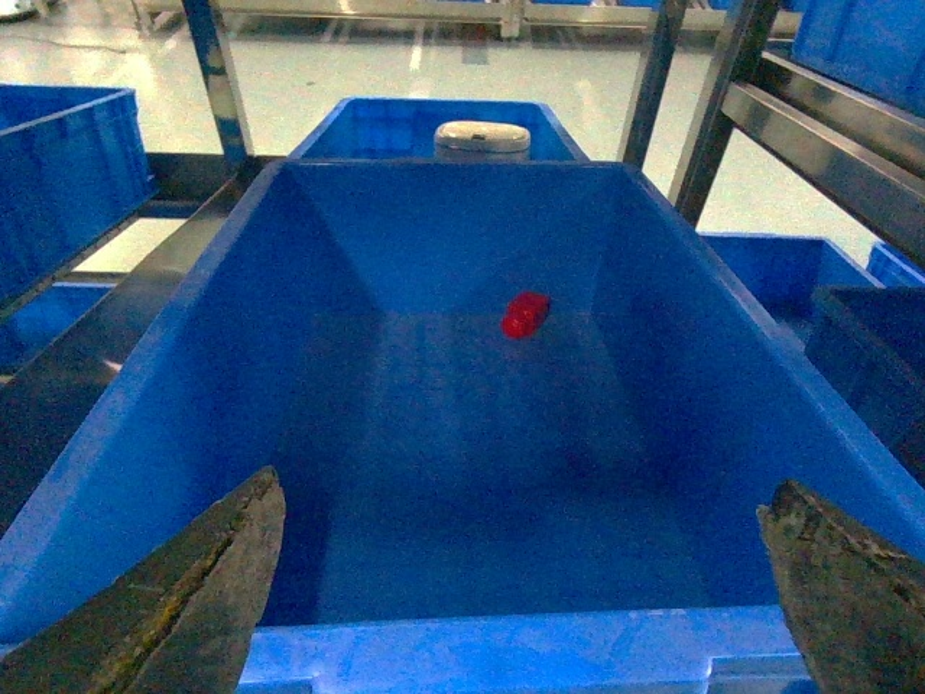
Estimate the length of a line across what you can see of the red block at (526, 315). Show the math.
True span ~ 4.3 cm
Endpoints: (507, 306), (542, 324)
Apparent span = sqrt((542 - 507)**2 + (324 - 306)**2) = 39 px
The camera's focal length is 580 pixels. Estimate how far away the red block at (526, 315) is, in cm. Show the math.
Depth = focal length * true span / apparent span = 580 * 4.3 / 39 = 63.9 cm
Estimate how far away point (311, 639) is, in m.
0.180
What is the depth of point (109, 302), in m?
0.592
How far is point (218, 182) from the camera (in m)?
1.006
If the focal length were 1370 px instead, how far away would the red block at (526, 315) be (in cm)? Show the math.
Depth = focal length * true span / apparent span = 1370 * 4.3 / 39 = 151.1 cm
